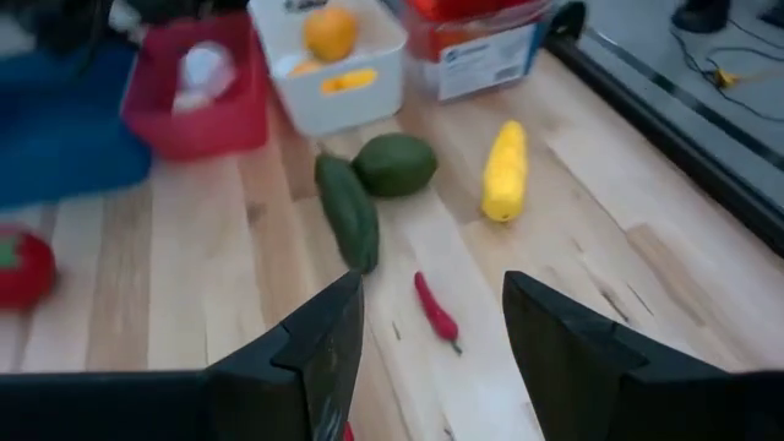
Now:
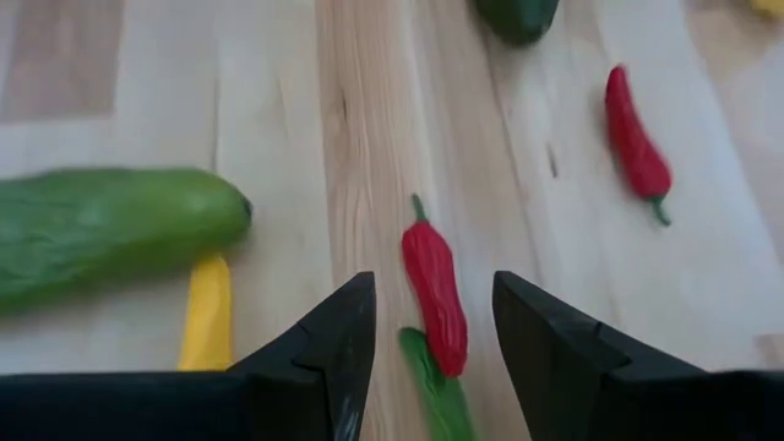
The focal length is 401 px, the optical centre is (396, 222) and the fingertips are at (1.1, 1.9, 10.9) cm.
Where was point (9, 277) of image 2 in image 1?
out of view
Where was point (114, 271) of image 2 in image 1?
out of view
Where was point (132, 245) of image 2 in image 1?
out of view
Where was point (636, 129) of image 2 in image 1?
[433, 304]
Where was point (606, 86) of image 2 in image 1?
[414, 284]
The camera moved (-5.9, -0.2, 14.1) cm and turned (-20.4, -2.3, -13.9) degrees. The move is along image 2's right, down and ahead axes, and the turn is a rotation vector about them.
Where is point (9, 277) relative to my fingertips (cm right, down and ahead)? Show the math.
Same point in image 1: out of view, so can't triangulate
Depth ~ 11.6 cm
Right of the camera ~ -11.4 cm
Down from the camera ~ 1.6 cm
From the fingertips = (right, down, depth) - fingertips = (-11.4, 1.6, 11.6) - (1.1, 1.9, 10.9) = (-12.5, -0.3, 0.7) cm
Is that point where the fingertips would close? no
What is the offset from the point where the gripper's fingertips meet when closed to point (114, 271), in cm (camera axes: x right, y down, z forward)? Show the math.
Same point in image 1: out of view, so can't triangulate
Depth ~ 12.2 cm
Right of the camera = (x - centre x) * depth / focal length = (114 - 396) * 12.2 / 401 = -8.6 cm
Down from the camera = (y - centre y) * depth / focal length = (271 - 222) * 12.2 / 401 = 1.5 cm
From the fingertips = (right, down, depth) - fingertips = (-8.6, 1.5, 12.2) - (1.1, 1.9, 10.9) = (-9.7, -0.4, 1.3) cm
Is that point where the fingertips would close? no
